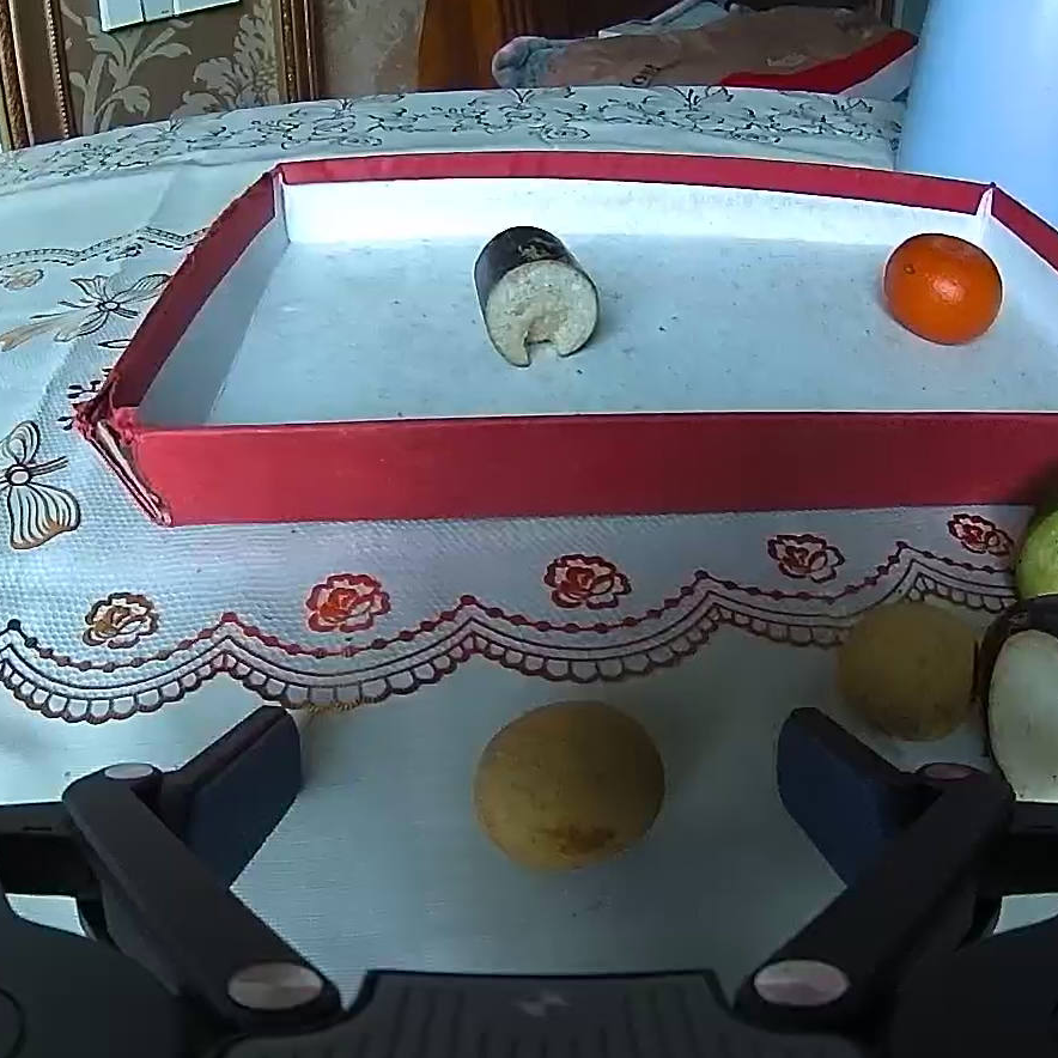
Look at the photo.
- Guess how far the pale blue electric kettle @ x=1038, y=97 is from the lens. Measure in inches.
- The depth is 15.0 inches.
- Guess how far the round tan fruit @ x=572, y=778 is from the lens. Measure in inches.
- The depth is 5.4 inches.
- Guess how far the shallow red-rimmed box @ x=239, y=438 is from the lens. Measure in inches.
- The depth is 7.4 inches.
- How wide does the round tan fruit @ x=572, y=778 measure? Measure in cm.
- roughly 3.1 centimetres
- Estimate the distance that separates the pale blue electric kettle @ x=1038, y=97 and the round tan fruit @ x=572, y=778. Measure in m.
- 0.437 metres
